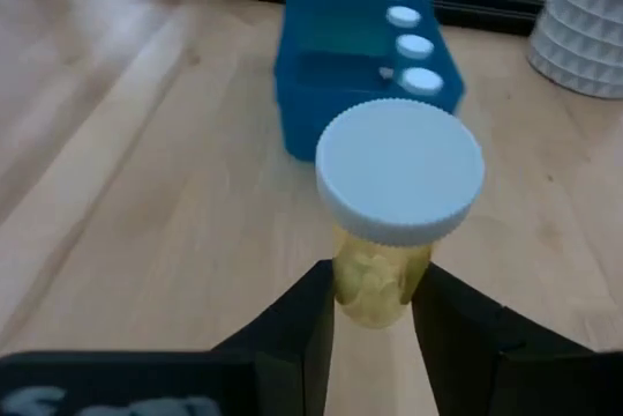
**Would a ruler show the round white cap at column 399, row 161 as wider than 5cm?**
nope

